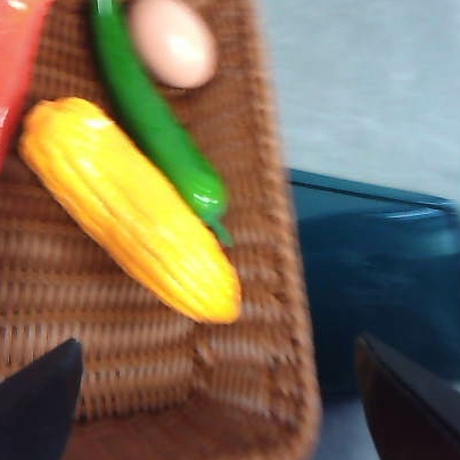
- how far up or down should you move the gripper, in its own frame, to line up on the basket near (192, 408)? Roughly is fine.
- 12cm down.
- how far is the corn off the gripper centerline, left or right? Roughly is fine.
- 5cm left.
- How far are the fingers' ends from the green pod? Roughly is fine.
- About 20cm.
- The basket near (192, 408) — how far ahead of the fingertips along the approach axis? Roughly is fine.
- About 12cm.
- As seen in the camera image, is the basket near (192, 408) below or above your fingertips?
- Below.
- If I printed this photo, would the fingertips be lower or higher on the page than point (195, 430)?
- Higher.
